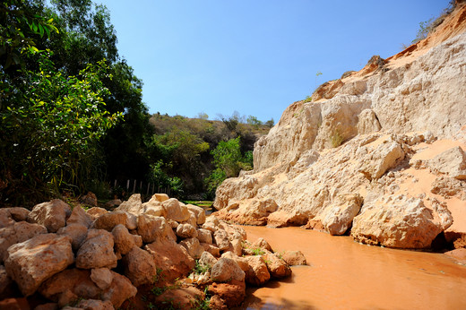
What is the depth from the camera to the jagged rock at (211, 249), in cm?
429.3
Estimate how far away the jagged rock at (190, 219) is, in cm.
482.8
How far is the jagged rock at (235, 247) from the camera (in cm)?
469.9
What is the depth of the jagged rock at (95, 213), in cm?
377.9
